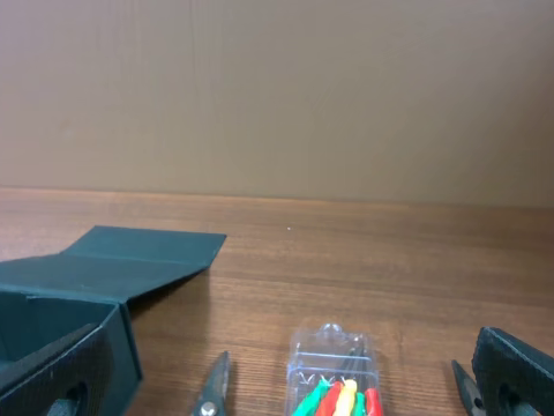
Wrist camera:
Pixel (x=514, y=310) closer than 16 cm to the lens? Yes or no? No.
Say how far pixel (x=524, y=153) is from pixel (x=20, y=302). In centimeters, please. 66.3 cm.
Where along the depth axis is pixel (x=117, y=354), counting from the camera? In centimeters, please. 27.8 cm.
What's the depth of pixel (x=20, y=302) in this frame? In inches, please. 11.7 in.
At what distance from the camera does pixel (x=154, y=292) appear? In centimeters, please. 42.2 cm.
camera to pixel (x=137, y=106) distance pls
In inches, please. 24.3 in.
